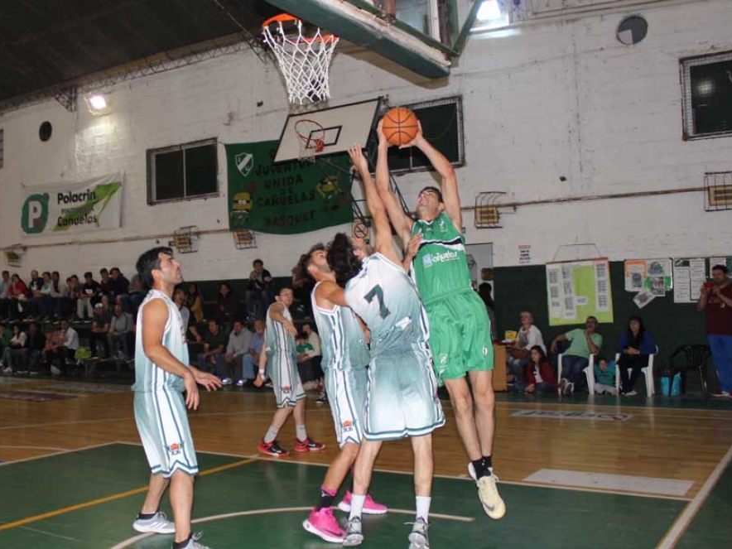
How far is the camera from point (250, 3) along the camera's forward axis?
1611cm

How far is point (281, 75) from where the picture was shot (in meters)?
17.1

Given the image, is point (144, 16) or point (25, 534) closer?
point (25, 534)

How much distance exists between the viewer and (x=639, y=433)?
851 cm

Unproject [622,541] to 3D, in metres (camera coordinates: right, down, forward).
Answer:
(1.57, 1.64, 4.60)

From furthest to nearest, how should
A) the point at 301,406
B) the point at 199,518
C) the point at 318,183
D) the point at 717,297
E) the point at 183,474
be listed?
the point at 318,183 → the point at 717,297 → the point at 301,406 → the point at 199,518 → the point at 183,474

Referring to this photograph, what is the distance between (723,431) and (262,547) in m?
6.15

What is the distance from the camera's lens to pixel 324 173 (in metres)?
16.2

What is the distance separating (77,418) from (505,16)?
418 inches

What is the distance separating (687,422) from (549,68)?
755cm

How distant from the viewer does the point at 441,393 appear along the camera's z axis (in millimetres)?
13118

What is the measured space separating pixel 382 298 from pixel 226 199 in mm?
14117

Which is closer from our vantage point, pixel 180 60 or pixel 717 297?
pixel 717 297

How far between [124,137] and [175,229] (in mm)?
3231

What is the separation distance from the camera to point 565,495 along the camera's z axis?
580cm

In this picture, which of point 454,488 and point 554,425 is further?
point 554,425

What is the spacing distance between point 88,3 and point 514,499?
15.7m

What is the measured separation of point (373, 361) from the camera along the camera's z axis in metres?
4.63

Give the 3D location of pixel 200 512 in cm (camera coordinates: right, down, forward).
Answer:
(-124, 179, 558)

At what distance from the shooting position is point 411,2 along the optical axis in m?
7.32

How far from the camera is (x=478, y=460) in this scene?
17.0ft

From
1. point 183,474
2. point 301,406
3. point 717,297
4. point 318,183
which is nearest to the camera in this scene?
point 183,474

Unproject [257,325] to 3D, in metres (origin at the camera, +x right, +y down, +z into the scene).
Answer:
(-2.19, 1.04, 15.09)
